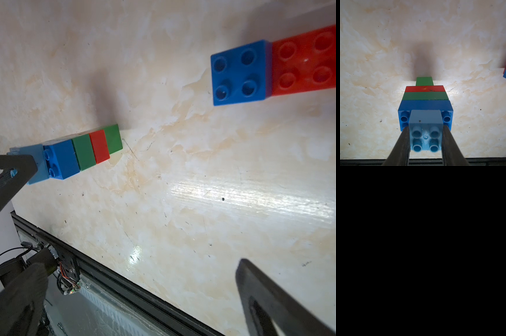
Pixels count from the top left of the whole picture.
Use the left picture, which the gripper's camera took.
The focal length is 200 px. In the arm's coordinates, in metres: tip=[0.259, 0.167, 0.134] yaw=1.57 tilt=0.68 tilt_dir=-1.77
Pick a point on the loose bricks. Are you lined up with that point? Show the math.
Loose bricks: pixel (306, 59)
Going straight down, the gripper lands at: (225, 182)
Error right in the image ≈ 0.041 m
Error up in the image ≈ 0.095 m
Image right, in the arm's axes = (cos(yaw), sin(yaw)) = (cos(1.57), sin(1.57)) = (0.001, 1.000)
Image up, in the arm's axes = (-sin(yaw), cos(yaw)) = (-1.000, 0.001)
Move = error right · image right + error up · image up = 0.041 · (0.001, 1.000) + 0.095 · (-1.000, 0.001) = (-0.095, 0.041) m
Goal = tip + move = (0.259, 0.167) + (-0.095, 0.041) = (0.164, 0.208) m
Length of the move = √((-0.095)² + 0.041²) = 0.103 m
Lined up (within 0.02 m)? 0.103 ≥ 0.02, so no
